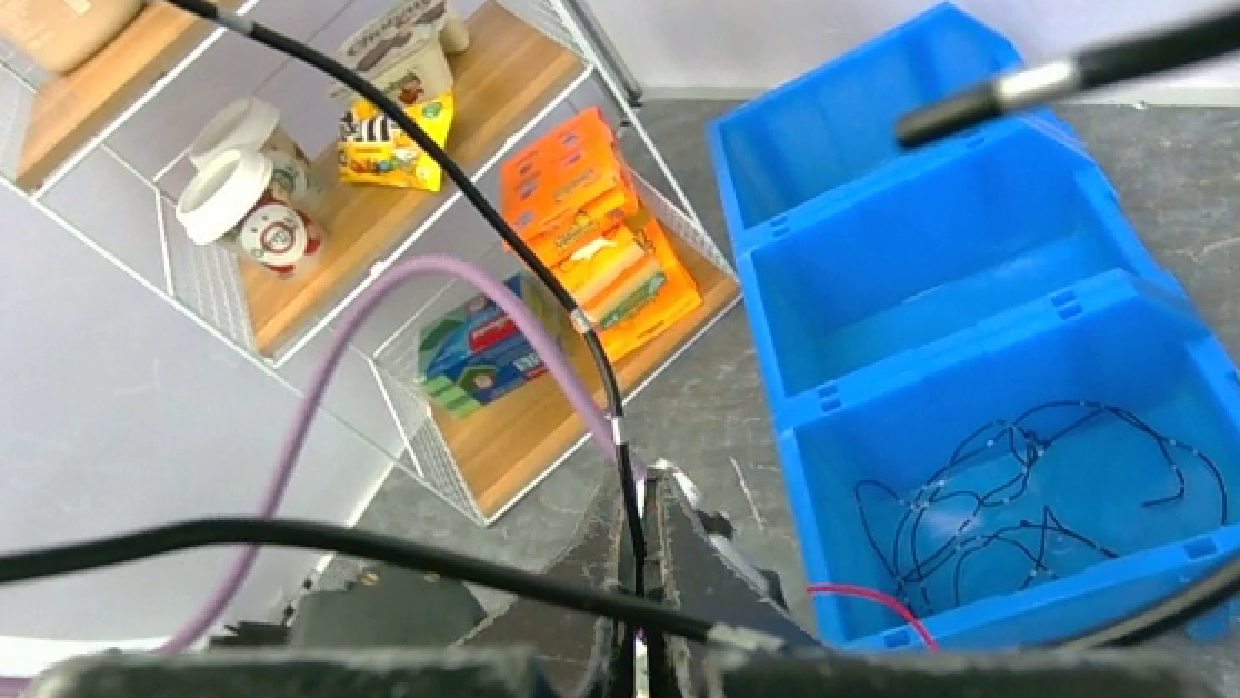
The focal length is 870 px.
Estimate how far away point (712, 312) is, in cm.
73.1
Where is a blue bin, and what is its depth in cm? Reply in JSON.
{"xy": [1038, 476], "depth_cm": 52.6}
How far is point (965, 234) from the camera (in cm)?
61.3
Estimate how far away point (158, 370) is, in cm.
73.6
